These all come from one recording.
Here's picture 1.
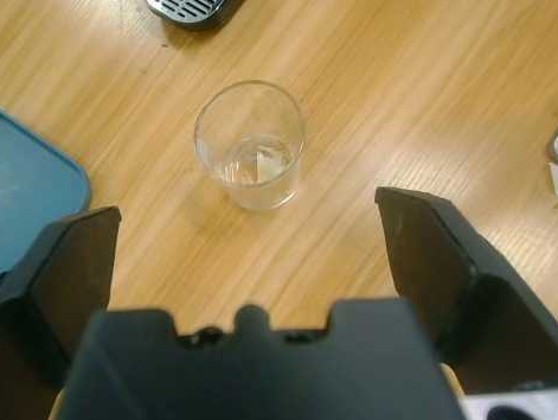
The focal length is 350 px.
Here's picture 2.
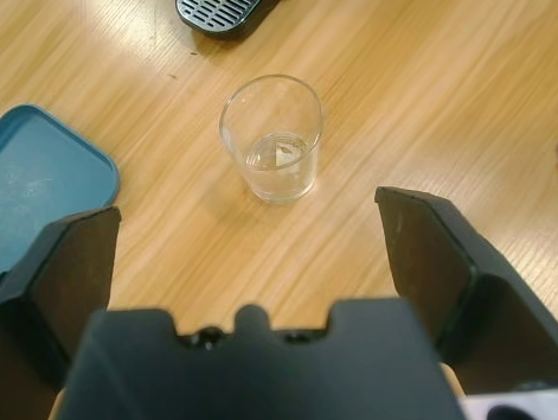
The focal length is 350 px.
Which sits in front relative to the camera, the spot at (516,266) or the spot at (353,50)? spot at (516,266)
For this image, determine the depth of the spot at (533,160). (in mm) 303
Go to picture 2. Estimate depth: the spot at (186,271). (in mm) 307
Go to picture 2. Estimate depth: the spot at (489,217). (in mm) 294
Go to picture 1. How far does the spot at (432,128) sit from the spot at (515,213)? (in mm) 91
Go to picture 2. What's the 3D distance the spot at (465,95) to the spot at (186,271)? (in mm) 288
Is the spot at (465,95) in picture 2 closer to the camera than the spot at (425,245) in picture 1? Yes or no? No.
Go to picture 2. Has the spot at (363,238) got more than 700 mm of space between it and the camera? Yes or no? No.
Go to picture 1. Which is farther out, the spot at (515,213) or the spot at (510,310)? spot at (515,213)
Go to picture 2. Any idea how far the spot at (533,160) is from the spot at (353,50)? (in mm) 181
